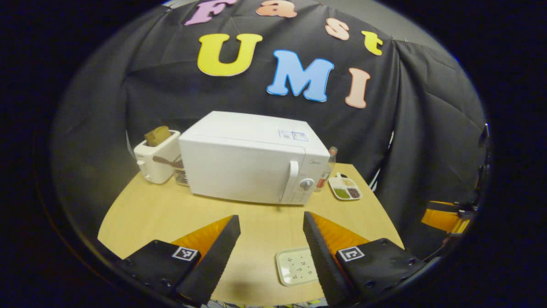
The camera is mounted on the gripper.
Between the spot at pixel x=325, y=95 and the table at x=161, y=211, the one more in the foreground is the table at x=161, y=211.
Comparing the spot at pixel x=311, y=125 and the spot at pixel x=370, y=179, the smaller distance from the camera belongs to the spot at pixel x=311, y=125.
From the viewpoint of this photo, the spot at pixel x=347, y=156 is 1043 mm away.
The range from the camera to the spot at pixel x=249, y=230 is 418 mm.
How much farther the spot at pixel x=159, y=94 is than the spot at pixel x=247, y=147 from the camera: 238 mm.
